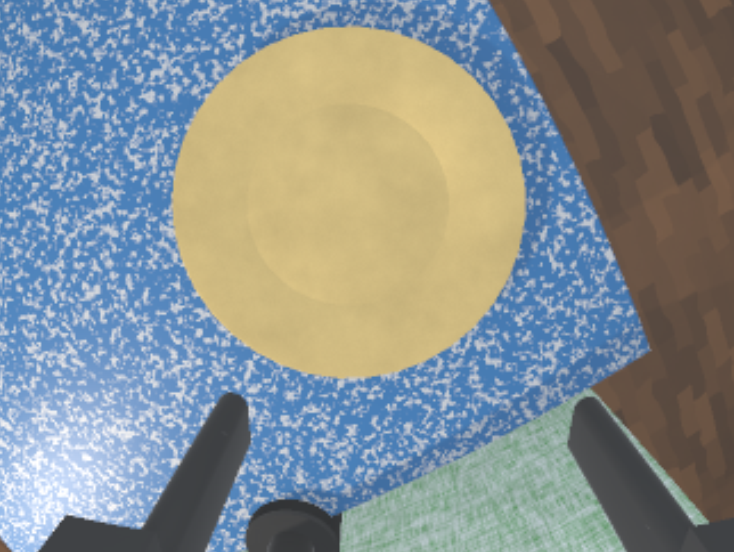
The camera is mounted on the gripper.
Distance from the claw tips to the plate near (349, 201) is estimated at 10.7 inches.
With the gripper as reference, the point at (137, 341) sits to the left.
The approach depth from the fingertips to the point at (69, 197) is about 10.4 inches.
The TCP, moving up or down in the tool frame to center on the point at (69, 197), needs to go 1.8 inches up.
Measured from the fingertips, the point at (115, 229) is 13.8 inches away.
